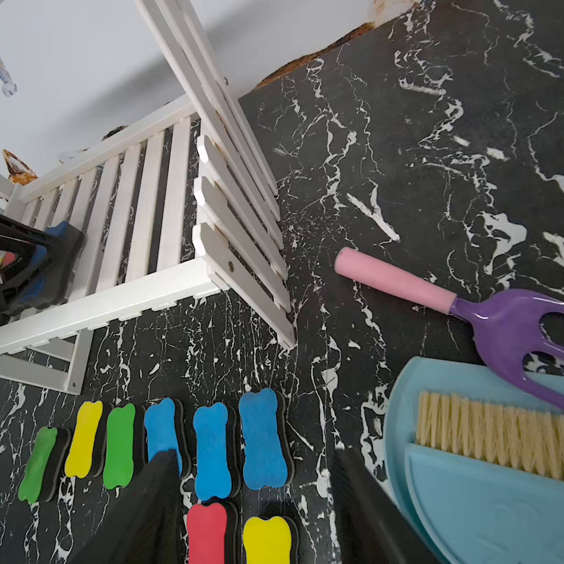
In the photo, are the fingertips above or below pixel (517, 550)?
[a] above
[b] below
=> [a] above
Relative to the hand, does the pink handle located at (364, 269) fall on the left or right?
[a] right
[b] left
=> [a] right
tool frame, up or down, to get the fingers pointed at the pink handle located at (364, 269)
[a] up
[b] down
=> [b] down
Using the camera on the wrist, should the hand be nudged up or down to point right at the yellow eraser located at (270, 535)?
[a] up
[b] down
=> [b] down
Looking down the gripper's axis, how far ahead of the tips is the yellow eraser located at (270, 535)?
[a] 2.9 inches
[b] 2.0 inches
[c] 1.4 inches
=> [a] 2.9 inches
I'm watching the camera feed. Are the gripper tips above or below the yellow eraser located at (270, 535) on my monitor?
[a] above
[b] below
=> [a] above
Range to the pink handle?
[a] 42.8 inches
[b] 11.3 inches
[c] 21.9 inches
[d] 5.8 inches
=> [b] 11.3 inches
